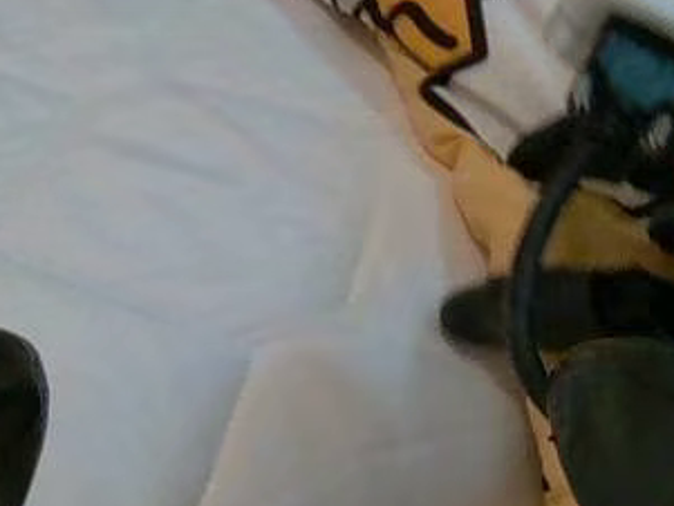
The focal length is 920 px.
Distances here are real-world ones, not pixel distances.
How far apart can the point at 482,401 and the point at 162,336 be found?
0.097 m

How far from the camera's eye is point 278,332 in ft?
0.882

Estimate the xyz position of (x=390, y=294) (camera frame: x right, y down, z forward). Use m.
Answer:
(0.016, 0.014, 0.287)

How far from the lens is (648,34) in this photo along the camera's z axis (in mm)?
201

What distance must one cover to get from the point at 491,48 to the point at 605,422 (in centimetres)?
23.8

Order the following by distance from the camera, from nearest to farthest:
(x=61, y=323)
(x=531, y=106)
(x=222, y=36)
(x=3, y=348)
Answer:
(x=3, y=348)
(x=61, y=323)
(x=531, y=106)
(x=222, y=36)

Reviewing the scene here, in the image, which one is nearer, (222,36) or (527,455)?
(527,455)

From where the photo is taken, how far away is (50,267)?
10.55 inches

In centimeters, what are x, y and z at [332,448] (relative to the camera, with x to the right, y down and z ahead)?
(-0.2, 5.6, 25.4)

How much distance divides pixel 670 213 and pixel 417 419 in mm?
91

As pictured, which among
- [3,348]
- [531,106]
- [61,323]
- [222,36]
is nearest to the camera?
[3,348]

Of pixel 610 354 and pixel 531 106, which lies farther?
pixel 531 106

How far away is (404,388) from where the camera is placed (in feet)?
0.885

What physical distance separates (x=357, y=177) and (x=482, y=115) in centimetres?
4.8

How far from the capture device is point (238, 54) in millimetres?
359

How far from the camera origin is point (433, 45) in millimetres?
333

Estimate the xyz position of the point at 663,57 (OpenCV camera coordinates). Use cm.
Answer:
(6.8, -4.1, 20.1)

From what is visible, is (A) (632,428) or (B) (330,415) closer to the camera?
(A) (632,428)

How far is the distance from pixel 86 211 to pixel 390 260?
0.100 meters

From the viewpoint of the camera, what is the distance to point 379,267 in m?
0.293

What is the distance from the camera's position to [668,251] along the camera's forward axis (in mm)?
272

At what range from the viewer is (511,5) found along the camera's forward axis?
31.6 cm

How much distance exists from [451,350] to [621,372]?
189mm
